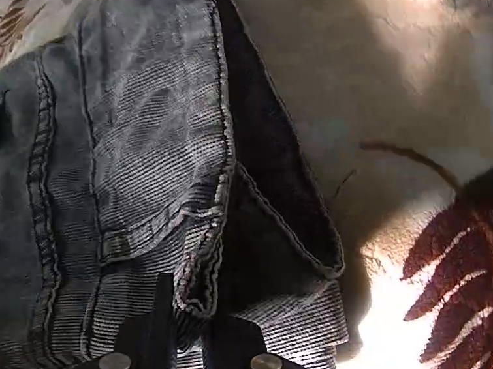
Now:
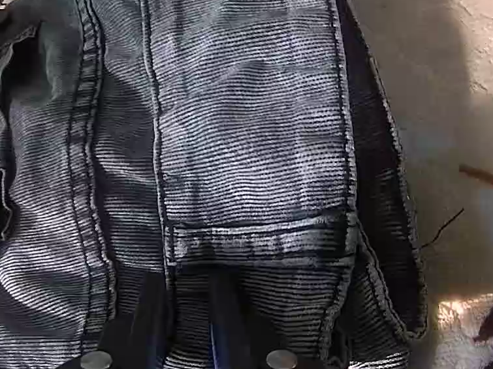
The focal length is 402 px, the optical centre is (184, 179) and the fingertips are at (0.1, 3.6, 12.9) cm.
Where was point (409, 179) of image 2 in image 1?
[309, 158]
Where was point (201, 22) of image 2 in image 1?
[120, 68]
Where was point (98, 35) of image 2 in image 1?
[49, 95]
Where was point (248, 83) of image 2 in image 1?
[156, 107]
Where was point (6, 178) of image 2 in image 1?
out of view
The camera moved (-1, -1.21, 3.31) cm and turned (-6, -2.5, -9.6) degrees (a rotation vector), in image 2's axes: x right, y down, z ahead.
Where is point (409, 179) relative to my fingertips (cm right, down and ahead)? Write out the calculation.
Match in image 1: (309, 158)
Lens distortion: too large to triangulate
Depth by eye ≈ 11.2 cm
Right of the camera ≈ 7.0 cm
Down from the camera ≈ 0.0 cm
Offset = (right, down, depth) − fingertips = (7.0, 0.0, 11.2) − (0.1, 3.6, 12.9) = (6.9, -3.6, -1.7) cm
Between the fingers? no
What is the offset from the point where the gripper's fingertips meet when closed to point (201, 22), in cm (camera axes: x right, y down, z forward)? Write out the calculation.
Match in image 1: (120, 68)
Lens distortion: too large to triangulate
Depth by eye ≈ 12.9 cm
Right of the camera ≈ 0.6 cm
Down from the camera ≈ -5.3 cm
Offset = (right, down, depth) − fingertips = (0.6, -5.3, 12.9) − (0.1, 3.6, 12.9) = (0.5, -8.9, 0.0) cm
Between the fingers? no
